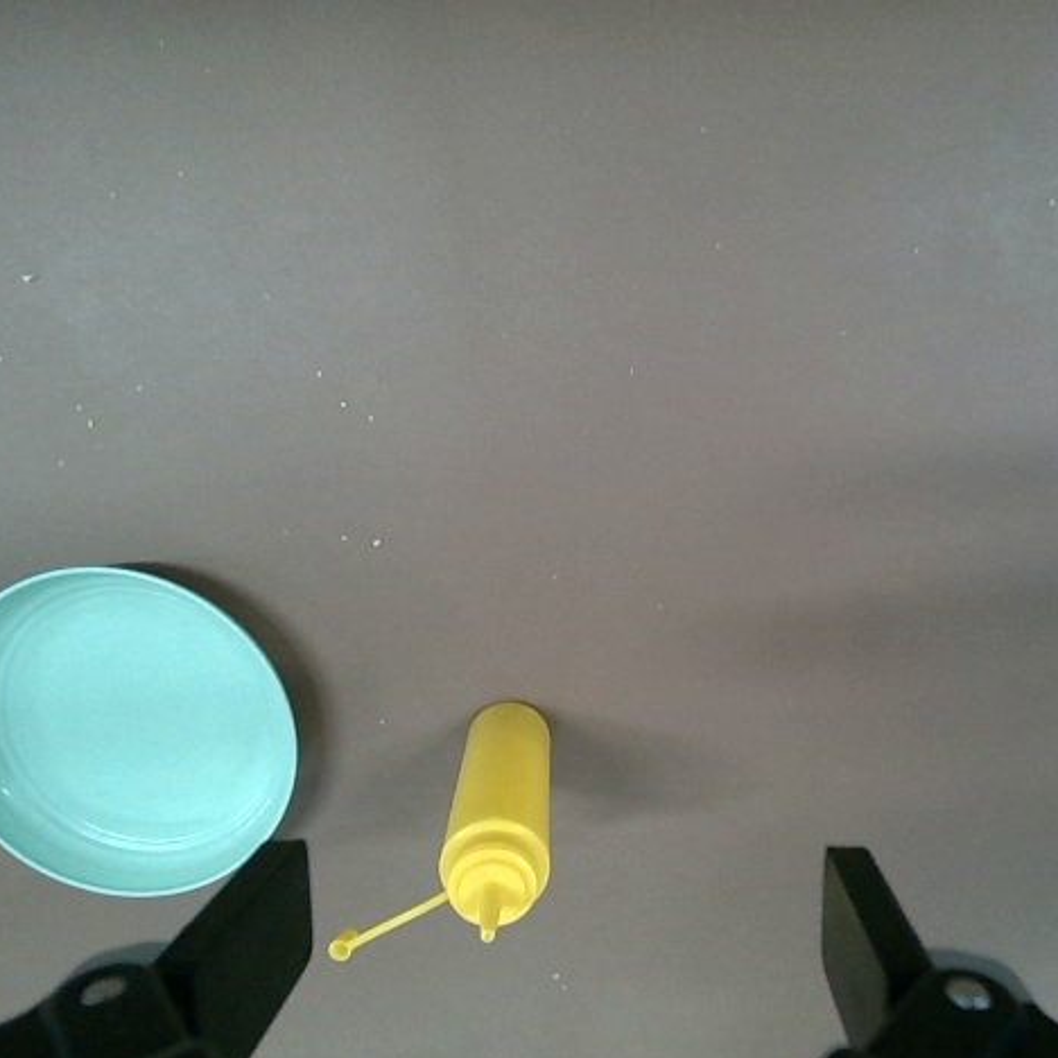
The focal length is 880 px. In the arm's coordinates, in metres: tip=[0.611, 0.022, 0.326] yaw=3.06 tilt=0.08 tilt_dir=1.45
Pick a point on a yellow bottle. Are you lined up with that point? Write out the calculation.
Yellow bottle: at (503, 805)
Spot straight below the gripper: (609, 539)
Gap right in the picture ≈ -0.046 m
Gap up in the picture ≈ -0.095 m
Picture right, in the arm's axes = (cos(yaw), sin(yaw)) = (cos(3.06), sin(3.06)) = (-0.997, 0.082)
Picture up, in the arm's axes = (-sin(yaw), cos(yaw)) = (-0.082, -0.997)
Move = gap right × picture right + gap up × picture up = -0.046 × (-0.997, 0.082) + (-0.095) × (-0.082, -0.997) = (0.054, 0.091) m
Target = tip + move = (0.611, 0.022) + (0.054, 0.091) = (0.665, 0.113) m
Distance to move = √(0.054² + 0.091²) = 0.106 m
Lined up (within 0.02 m)? 0.106 ≥ 0.02, so no
